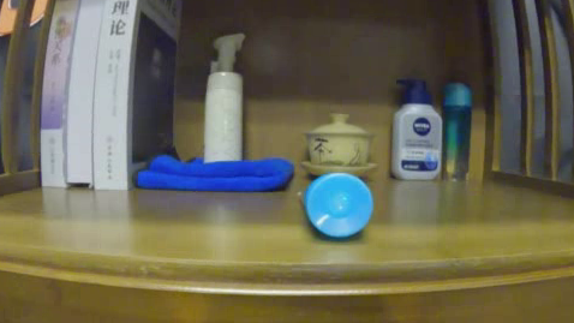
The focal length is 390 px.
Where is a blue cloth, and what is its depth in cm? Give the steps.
Pixel: (225, 173)
Endpoints: (141, 171), (291, 176)
Span in the image = sqrt((291 - 141)**2 + (176 - 171)**2) = 150 px
Real span ~ 14.6 cm
Depth = focal length * real span / span in the image = 390 * 14.6 / 150 = 38.0 cm
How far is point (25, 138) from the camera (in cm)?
31.4
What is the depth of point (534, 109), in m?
0.387
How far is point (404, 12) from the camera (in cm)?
47.9
